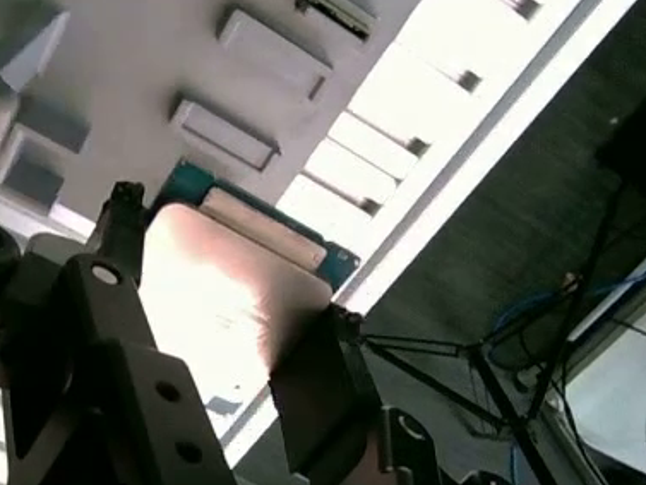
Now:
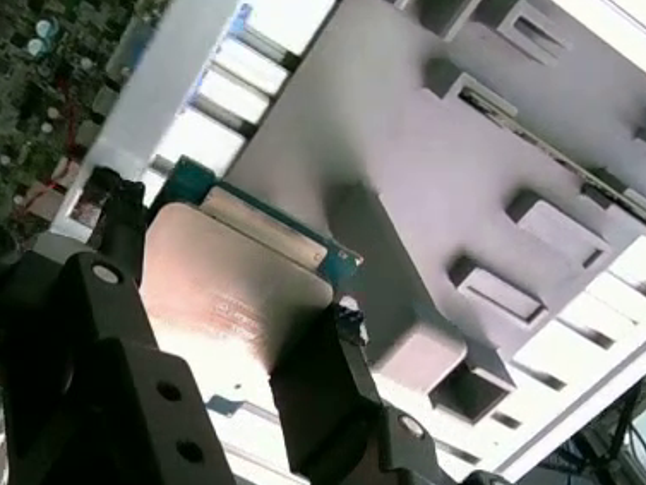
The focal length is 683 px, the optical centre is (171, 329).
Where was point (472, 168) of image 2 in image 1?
out of view
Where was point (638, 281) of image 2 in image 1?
[393, 129]
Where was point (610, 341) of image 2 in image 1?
[377, 207]
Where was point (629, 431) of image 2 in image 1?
[553, 392]
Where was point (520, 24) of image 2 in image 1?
out of view
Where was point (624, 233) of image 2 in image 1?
[357, 62]
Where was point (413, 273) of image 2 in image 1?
[10, 49]
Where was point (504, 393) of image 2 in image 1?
hidden
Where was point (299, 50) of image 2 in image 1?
out of view
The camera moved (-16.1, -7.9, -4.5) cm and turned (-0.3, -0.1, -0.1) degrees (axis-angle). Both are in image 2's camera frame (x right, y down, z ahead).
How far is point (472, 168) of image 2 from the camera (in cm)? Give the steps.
Match in image 1: out of view, so can't triangulate
Estimated depth ≈ 35.9 cm
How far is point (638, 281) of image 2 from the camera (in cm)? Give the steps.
Match in image 1: (393, 129)
Lens distortion: too large to triangulate
Estimated depth ≈ 40.4 cm
